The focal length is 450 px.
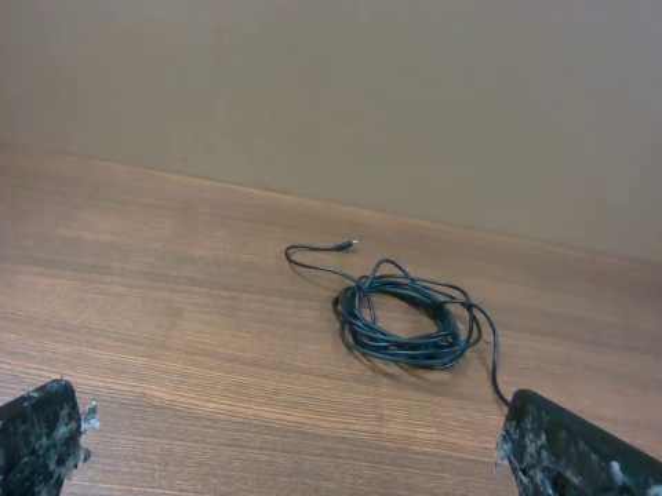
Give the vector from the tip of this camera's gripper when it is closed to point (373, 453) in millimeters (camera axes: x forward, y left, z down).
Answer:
(197, -35, 100)

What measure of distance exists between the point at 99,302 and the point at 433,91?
1.464 feet

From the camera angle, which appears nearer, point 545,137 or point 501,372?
point 501,372

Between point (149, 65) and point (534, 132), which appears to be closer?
point (149, 65)

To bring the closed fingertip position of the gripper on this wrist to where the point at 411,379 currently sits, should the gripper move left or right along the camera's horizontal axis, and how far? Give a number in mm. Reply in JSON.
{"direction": "right", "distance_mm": 71}

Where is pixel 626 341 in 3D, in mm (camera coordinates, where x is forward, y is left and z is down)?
(486, -308, 97)

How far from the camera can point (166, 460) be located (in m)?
0.252

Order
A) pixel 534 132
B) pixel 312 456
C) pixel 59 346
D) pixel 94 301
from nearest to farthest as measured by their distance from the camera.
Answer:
pixel 312 456
pixel 59 346
pixel 94 301
pixel 534 132

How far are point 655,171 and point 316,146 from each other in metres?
0.451

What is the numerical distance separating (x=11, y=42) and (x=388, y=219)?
0.524m

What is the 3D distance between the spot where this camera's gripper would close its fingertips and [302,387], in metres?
0.241

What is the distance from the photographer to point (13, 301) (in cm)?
33.1

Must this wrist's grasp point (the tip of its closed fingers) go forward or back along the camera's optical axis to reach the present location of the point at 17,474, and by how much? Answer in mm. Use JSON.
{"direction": "back", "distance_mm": 23}

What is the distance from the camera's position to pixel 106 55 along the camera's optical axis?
20.78 inches

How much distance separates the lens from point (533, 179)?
0.624m

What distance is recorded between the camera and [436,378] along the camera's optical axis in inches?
14.52

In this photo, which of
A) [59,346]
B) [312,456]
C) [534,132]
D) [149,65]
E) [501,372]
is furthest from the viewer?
[534,132]

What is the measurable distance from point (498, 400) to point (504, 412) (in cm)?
1.1

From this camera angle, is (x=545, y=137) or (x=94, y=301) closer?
(x=94, y=301)

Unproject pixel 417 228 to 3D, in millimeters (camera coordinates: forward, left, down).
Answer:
(616, -115, -27)

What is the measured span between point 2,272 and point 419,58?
1.612ft

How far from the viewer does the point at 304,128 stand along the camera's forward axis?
0.581 metres

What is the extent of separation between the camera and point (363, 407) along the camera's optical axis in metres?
0.324

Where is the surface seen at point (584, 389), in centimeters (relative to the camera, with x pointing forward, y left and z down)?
(40.0, -21.8, 12.2)

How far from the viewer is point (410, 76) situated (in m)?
0.552

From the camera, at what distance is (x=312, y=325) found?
38.9 centimetres

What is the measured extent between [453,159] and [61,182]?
1.621ft
